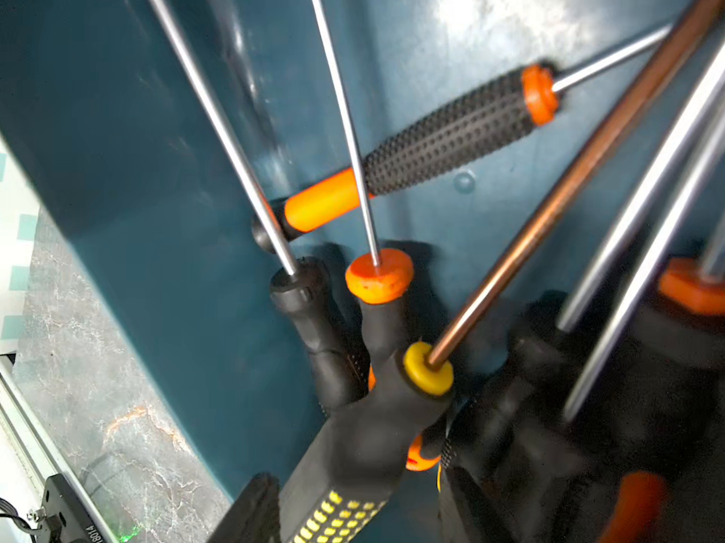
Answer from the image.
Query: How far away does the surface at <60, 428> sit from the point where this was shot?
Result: 35.6 cm
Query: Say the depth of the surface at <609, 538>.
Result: 8.2 cm
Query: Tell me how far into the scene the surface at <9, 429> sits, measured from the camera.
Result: 42.3 cm
